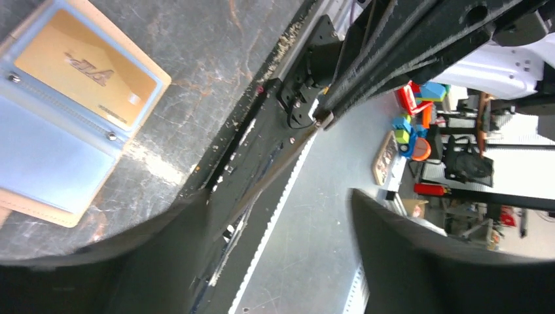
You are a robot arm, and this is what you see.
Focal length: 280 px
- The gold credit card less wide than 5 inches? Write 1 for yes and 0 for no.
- 1
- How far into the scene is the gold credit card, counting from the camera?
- 8.3 inches.
